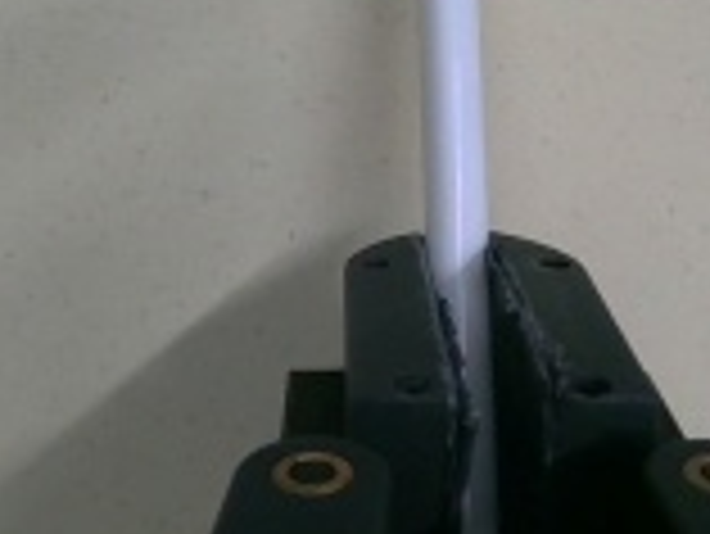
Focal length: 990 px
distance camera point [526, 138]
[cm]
Estimated at 13.0 centimetres.
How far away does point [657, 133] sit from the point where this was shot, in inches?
5.3 inches or so.
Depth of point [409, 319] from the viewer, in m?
0.084 metres from the camera.
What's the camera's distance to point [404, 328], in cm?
The depth is 8.3 centimetres.
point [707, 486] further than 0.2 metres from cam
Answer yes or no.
No
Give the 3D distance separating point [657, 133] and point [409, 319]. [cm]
roughly 6.6 centimetres
